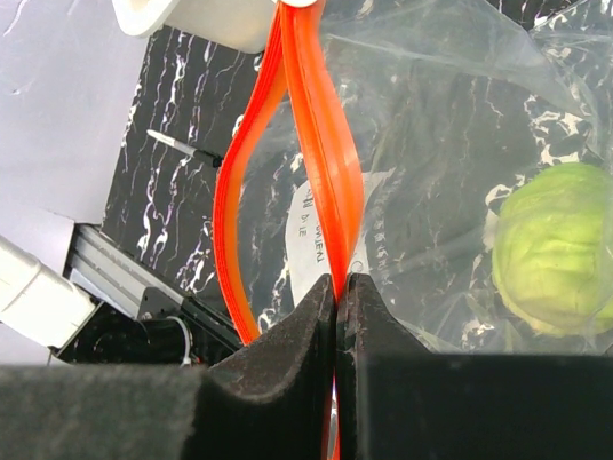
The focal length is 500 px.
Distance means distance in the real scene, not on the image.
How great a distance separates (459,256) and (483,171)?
68mm

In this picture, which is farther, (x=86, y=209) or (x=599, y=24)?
(x=86, y=209)

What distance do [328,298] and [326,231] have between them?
1.7 cm

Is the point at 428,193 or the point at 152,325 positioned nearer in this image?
the point at 428,193

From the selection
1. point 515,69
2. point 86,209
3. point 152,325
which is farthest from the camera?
point 86,209

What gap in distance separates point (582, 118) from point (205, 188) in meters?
0.419

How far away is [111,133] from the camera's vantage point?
77.1 cm

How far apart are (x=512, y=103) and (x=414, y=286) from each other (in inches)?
6.26

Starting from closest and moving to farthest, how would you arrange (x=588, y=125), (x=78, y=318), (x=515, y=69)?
1. (x=588, y=125)
2. (x=515, y=69)
3. (x=78, y=318)

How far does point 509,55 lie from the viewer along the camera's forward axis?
354mm

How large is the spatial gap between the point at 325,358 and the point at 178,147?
0.576 meters

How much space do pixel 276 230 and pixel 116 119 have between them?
1.261 ft

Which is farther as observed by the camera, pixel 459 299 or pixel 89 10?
pixel 89 10

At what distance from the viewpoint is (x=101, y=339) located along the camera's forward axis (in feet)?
1.627

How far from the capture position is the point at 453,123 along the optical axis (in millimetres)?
378

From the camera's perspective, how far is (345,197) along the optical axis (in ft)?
0.392

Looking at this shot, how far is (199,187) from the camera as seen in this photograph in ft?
2.009

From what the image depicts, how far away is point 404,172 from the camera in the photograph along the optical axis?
40.3 cm

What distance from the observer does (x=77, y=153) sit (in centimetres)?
76.1

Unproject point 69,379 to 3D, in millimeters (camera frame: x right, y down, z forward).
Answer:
(-16, 10, 37)

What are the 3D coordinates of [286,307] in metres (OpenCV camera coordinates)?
(-0.018, 0.076, 0.497)

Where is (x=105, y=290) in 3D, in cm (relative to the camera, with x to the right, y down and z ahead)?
(-28.1, 8.5, 74.2)

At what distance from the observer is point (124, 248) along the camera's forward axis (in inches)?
28.13
